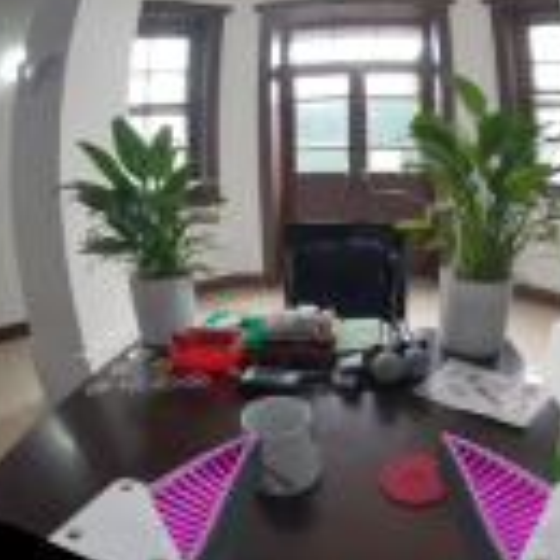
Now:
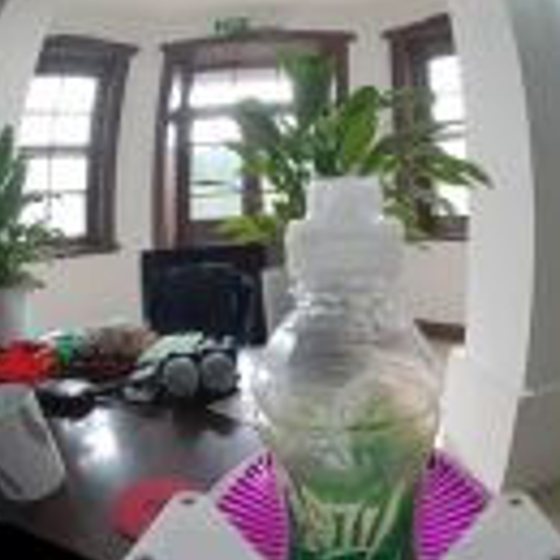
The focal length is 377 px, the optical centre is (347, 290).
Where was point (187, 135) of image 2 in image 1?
[289, 92]
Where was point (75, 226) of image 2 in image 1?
hidden
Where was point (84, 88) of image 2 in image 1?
[175, 48]
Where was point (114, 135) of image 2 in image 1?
[213, 94]
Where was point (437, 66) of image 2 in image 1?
[537, 34]
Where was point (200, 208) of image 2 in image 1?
[306, 163]
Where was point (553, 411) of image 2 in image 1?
out of view
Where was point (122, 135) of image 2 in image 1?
[223, 93]
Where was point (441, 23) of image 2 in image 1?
out of view
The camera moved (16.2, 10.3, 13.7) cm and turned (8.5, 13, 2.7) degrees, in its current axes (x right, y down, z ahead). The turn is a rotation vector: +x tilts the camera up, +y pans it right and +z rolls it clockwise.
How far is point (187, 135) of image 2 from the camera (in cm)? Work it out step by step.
Same point in image 1: (289, 92)
Lens distortion: too large to triangulate
Depth by eye: about 326.9 cm
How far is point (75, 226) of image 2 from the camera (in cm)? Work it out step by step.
Same point in image 1: hidden, so can't triangulate
Depth by eye: about 284.9 cm
